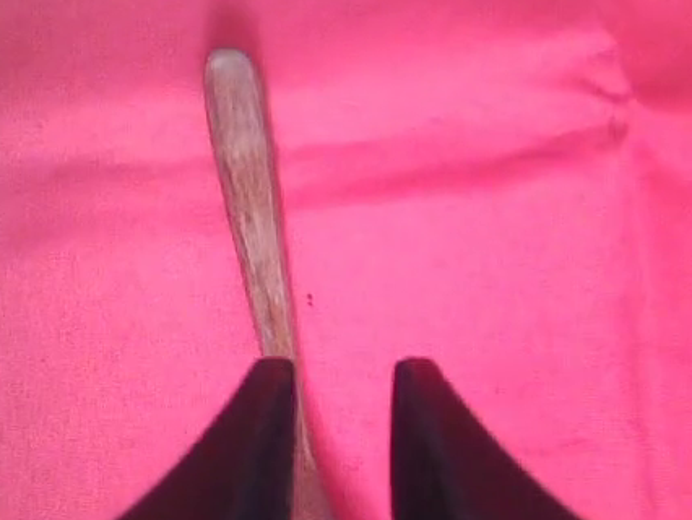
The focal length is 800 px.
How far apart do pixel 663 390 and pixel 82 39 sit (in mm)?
170

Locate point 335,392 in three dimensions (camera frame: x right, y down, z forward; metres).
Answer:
(-0.003, 0.032, 0.201)

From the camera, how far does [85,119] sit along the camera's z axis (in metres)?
0.199

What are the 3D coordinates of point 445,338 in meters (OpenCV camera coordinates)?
(0.025, 0.019, 0.202)

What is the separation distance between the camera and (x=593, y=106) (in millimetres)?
204

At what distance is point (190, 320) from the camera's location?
200 mm

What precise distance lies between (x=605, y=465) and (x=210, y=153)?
0.408ft

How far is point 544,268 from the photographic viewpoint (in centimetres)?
20.3

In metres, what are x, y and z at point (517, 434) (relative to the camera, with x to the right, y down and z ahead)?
(0.042, 0.043, 0.203)

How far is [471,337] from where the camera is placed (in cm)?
20.2

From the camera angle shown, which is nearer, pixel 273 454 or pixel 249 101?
pixel 273 454

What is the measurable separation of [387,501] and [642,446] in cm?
13.2

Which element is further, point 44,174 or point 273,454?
point 44,174

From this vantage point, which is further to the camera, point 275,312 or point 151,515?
point 275,312

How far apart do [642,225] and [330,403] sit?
9.1cm

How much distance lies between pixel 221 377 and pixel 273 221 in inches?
1.59

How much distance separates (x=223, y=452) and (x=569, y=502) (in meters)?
0.136

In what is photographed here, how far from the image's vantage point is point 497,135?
0.203m

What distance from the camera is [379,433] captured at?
98 mm

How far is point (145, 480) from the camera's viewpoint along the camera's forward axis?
20.0cm

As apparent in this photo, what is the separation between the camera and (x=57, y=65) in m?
0.199
